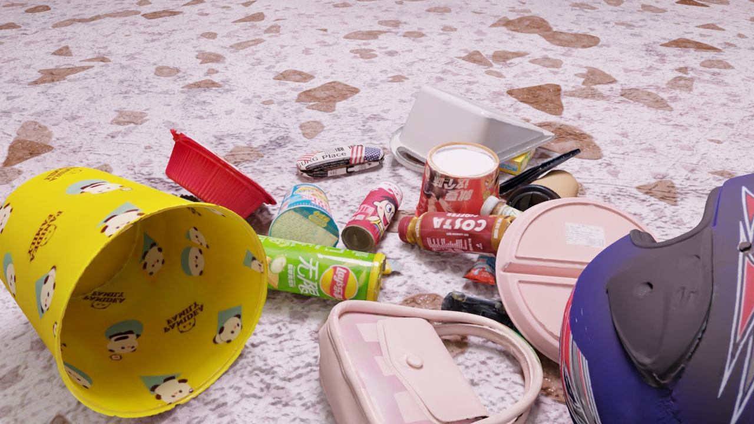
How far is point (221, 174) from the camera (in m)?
0.793
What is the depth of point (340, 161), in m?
0.958
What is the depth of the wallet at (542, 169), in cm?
88.5
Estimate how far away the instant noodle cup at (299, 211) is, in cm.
79.6
